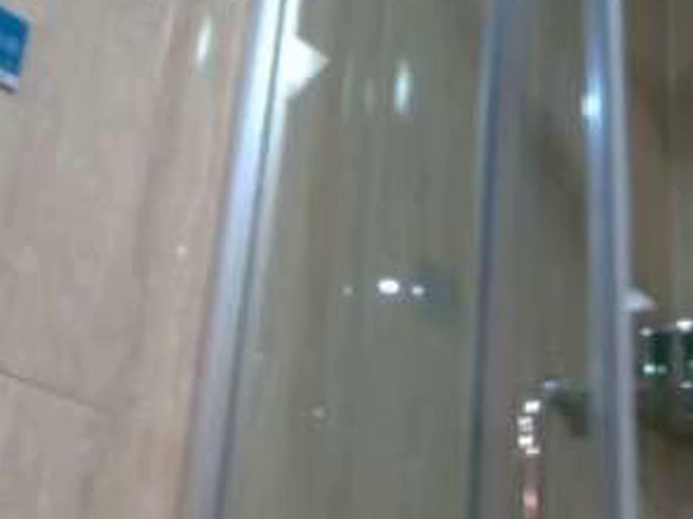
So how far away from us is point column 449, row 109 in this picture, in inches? 23.4 inches.
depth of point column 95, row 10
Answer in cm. Estimated at 80.5 centimeters.
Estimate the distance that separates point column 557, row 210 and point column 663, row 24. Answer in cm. Just about 114.8 centimeters.
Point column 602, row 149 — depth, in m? Somewhere near 0.484 meters.
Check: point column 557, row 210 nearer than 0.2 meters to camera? No.
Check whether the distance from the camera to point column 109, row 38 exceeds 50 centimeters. Yes.
